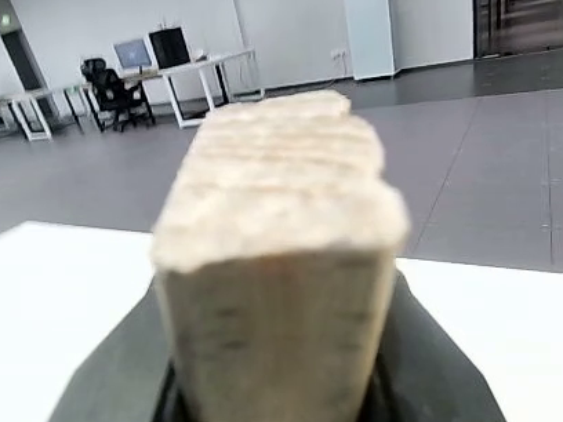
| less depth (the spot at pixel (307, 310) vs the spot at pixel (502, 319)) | The spot at pixel (307, 310) |
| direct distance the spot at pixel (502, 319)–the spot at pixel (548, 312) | 3.5cm |
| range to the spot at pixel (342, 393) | 5.9cm |
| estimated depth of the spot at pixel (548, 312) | 32.6cm |
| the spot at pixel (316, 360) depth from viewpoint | 5.7cm |
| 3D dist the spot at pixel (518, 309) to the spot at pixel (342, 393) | 33.6cm |
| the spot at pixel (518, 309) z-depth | 33.6cm |
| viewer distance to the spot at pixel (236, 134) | 7.1cm |
